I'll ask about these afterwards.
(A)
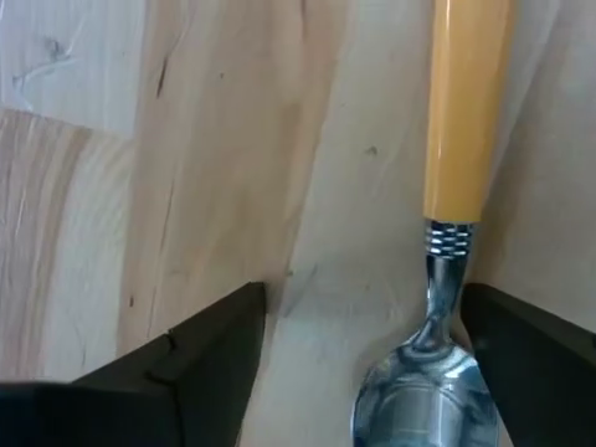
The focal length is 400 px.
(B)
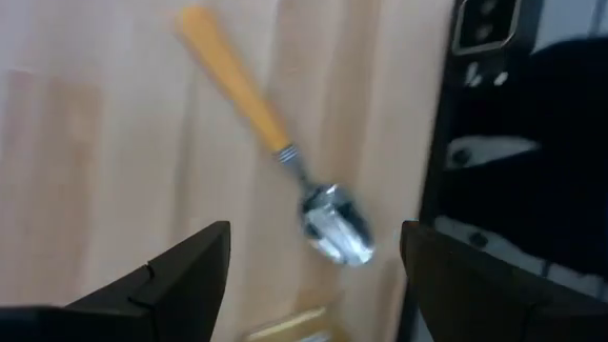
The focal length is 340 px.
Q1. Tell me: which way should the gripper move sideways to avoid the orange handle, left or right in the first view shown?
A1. Left.

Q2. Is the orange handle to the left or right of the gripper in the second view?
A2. Left.

